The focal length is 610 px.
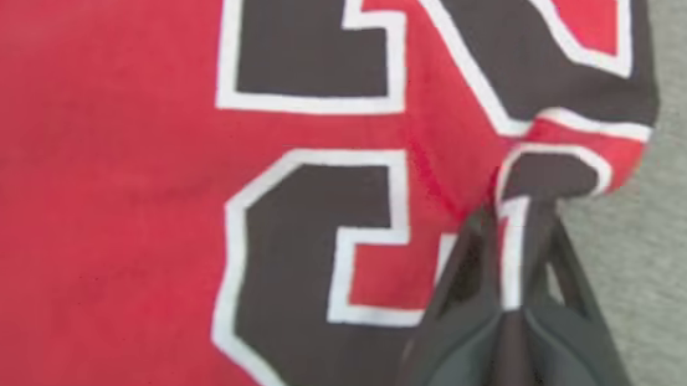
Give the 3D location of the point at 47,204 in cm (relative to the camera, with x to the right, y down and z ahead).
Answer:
(-5.6, 0.2, 13.7)

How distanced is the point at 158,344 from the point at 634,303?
9.5cm

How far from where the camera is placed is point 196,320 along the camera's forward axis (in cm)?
12.6

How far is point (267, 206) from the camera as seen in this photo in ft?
0.41

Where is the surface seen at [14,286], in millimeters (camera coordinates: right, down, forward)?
(-61, 18, 136)

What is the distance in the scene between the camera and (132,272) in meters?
0.13

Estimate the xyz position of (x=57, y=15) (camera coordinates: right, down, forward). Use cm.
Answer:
(-5.7, -3.6, 14.3)

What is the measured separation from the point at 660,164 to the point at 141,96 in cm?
10.9

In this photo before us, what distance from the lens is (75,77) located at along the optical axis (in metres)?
0.14

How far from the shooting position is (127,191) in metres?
0.13

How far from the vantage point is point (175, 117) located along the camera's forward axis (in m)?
0.13

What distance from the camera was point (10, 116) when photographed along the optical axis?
0.460 feet

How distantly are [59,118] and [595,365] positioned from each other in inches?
4.51

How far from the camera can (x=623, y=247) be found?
4.81 inches

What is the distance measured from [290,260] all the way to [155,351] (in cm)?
3.2

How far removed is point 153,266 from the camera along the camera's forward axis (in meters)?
0.13

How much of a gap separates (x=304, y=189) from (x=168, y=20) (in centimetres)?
4.4

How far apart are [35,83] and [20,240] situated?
0.102ft
